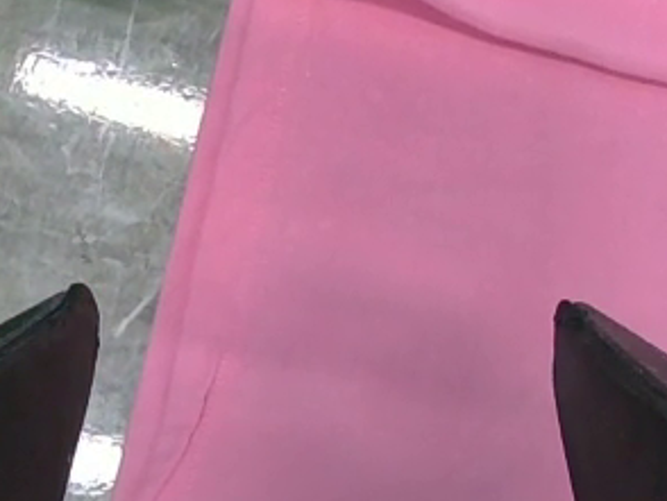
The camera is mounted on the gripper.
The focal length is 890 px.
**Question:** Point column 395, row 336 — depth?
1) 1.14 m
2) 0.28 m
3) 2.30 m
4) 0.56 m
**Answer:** 2

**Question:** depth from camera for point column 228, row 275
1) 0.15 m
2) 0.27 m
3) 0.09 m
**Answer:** 2

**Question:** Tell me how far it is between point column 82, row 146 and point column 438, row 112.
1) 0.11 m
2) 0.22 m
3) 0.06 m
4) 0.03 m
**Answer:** 1

